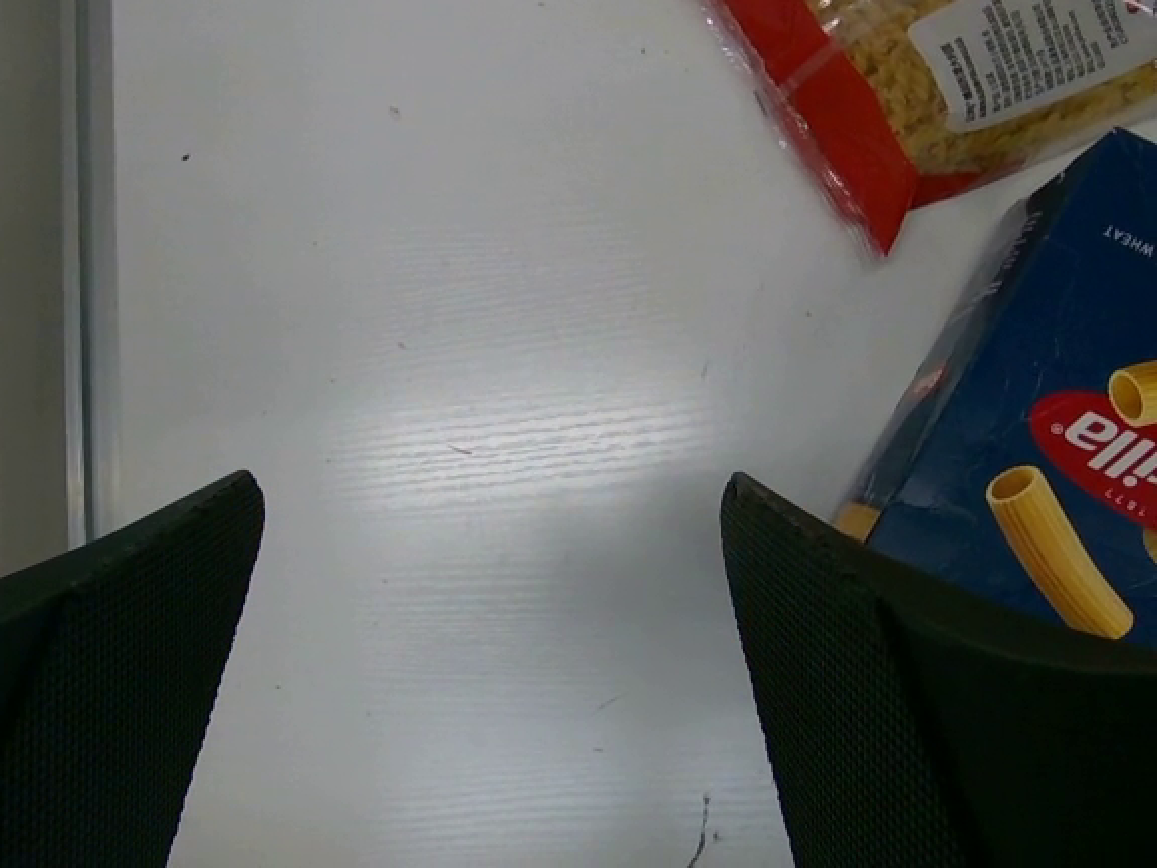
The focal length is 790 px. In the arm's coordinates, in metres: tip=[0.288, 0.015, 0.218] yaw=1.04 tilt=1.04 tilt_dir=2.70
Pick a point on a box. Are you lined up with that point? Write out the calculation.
Box: at (1011, 477)
Where the gripper would land if lowered vertically: (582, 497)
Offset right in the picture ≈ 0.148 m
Offset up in the picture ≈ 0.005 m
Picture right, in the arm's axes = (cos(yaw), sin(yaw)) = (cos(1.04), sin(1.04)) = (0.506, 0.862)
Picture up, in the arm's axes = (-sin(yaw), cos(yaw)) = (-0.862, 0.506)
Move = offset right · picture right + offset up · picture up = 0.148 · (0.506, 0.862) + 0.005 · (-0.862, 0.506) = (0.071, 0.130) m
Goal = tip + move = (0.288, 0.015) + (0.071, 0.130) = (0.359, 0.145) m
Length of the move = √(0.071² + 0.130²) = 0.148 m
Lined up (within 0.02 m)? 0.148 ≥ 0.02, so no
